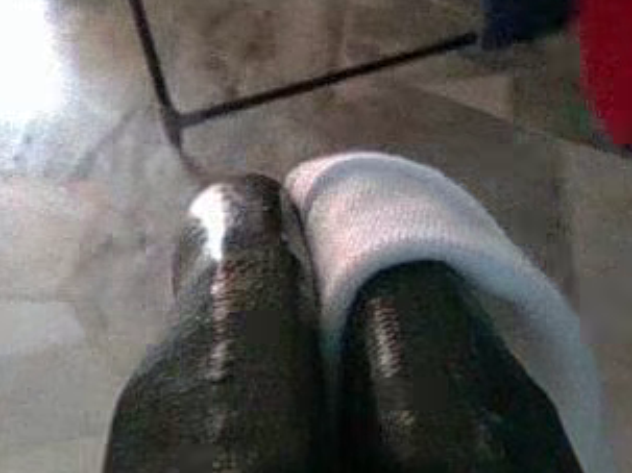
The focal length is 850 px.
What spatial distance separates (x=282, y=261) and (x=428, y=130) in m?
1.060

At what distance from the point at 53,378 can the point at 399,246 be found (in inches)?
35.55

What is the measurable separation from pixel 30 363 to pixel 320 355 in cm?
92.3

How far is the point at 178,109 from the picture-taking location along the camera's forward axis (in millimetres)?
1195

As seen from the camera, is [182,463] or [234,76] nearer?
[182,463]

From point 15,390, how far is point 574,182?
26.87 inches

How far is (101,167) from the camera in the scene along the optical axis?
1126 mm

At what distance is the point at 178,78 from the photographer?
4.079ft

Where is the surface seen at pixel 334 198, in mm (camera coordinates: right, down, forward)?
(2, -4, 84)

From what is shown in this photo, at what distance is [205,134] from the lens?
115.0 centimetres

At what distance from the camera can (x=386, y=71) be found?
3.952ft

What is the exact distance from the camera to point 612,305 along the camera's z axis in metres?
0.917

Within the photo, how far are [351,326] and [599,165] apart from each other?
103.4 centimetres

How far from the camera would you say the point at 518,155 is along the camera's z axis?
1.068 metres

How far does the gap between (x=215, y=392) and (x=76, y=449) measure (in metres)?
0.860

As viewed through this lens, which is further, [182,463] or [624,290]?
[624,290]

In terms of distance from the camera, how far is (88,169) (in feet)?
3.692

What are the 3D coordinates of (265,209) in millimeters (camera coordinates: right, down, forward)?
(-5, -3, 82)

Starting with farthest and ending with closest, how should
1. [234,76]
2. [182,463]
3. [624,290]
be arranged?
[234,76], [624,290], [182,463]

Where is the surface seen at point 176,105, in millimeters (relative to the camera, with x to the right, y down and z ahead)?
(-201, -190, 1204)

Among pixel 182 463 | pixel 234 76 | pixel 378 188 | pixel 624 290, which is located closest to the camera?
pixel 182 463

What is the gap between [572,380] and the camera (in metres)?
0.084
